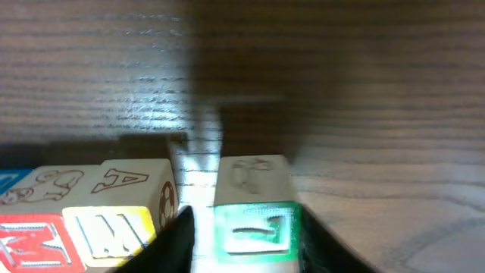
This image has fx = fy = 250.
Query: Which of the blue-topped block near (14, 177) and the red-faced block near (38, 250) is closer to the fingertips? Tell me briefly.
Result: It's the red-faced block.
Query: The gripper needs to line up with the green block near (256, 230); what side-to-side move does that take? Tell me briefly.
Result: 0.6 centimeters to the right, more or less.
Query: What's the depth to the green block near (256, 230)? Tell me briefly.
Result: Somewhere near 8.4 centimeters.
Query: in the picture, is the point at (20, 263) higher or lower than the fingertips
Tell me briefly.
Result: The point at (20, 263) is lower in the picture.
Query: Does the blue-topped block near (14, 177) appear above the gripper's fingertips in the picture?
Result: Yes.
